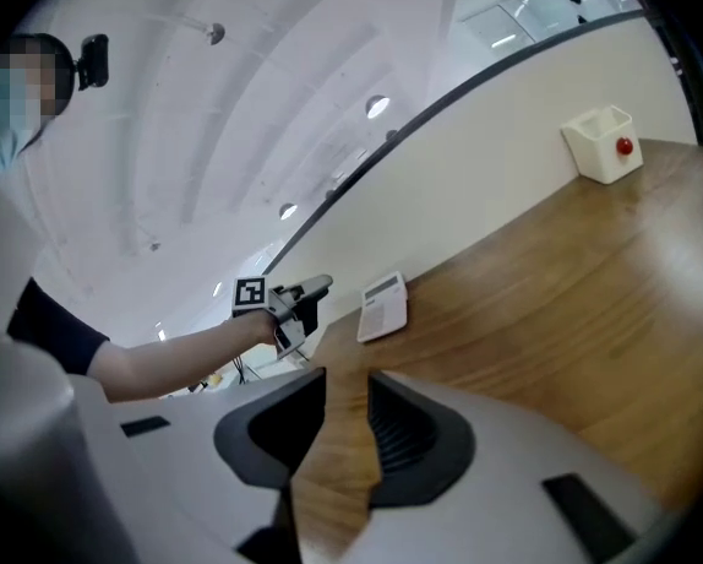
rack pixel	Not visible.
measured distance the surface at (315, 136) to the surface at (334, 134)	0.53 metres.
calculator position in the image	(382, 307)
